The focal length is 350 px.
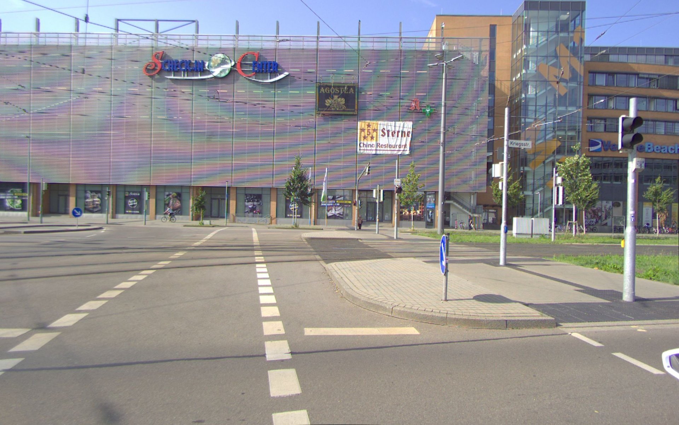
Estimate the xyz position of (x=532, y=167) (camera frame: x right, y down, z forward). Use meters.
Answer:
(25.39, -6.09, 46.52)

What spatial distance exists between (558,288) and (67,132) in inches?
2262

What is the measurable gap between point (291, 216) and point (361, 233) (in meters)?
25.6

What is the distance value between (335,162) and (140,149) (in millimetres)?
25549

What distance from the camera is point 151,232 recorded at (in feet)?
60.7

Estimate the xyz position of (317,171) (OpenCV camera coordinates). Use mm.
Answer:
(-3171, -5433, 44850)

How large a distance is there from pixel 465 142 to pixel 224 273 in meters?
42.3

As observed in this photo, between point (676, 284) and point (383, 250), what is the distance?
780cm

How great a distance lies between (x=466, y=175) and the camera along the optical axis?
4444 cm

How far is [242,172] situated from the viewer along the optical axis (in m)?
45.0

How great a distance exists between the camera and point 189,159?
1778 inches

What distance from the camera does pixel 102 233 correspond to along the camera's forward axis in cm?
1728

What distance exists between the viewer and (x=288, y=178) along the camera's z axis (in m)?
36.5

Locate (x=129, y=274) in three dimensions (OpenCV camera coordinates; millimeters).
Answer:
(-4260, 1140, 6968)

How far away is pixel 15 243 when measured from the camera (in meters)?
11.9

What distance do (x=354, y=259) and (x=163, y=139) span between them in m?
44.3

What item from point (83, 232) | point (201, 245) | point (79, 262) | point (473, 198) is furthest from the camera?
point (473, 198)

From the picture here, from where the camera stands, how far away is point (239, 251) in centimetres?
1137

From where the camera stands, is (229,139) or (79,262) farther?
(229,139)

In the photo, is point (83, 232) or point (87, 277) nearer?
point (87, 277)

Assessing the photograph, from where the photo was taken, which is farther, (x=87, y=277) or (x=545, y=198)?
(x=545, y=198)

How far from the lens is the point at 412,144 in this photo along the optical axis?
44519 millimetres

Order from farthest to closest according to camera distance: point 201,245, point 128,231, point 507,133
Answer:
point 128,231, point 201,245, point 507,133
